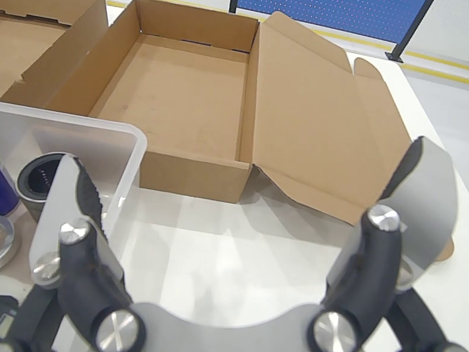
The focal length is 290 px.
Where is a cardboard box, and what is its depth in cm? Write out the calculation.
Location: (223, 95)
Opposite edges: (29, 69), (407, 133)
Size in pixels = √((407 − 29)² + (133 − 69)²) = 383 px
Physical size ≈ 52.8 cm
Distance = focal length × physical size ÷ size in pixels = 290 × 52.8 ÷ 383 = 40.0 cm
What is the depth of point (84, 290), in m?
0.066
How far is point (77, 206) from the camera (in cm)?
8.7
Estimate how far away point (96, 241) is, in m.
0.078
